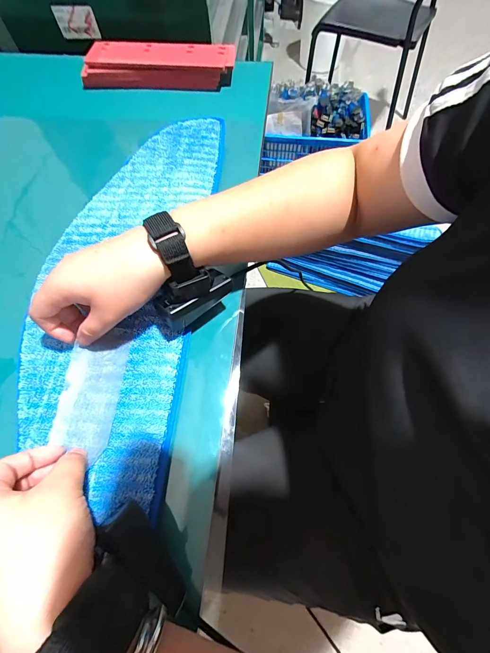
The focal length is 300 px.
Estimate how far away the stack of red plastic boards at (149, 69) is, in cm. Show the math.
Edges: (84, 65), (234, 67)
True span ≈ 24.6 cm
Span in the image = √((234 − 84)² + (67 − 65)²) = 150 px
Distance = focal length × true span ÷ span in the image = 300 × 24.6 ÷ 150 = 49.2 cm
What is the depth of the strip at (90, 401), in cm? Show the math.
Edges: (121, 340), (88, 463)
True span ≈ 11.2 cm
Span in the image = √((121 − 88)² + (463 − 340)²) = 127 px
Distance = focal length × true span ÷ span in the image = 300 × 11.2 ÷ 127 = 26.5 cm
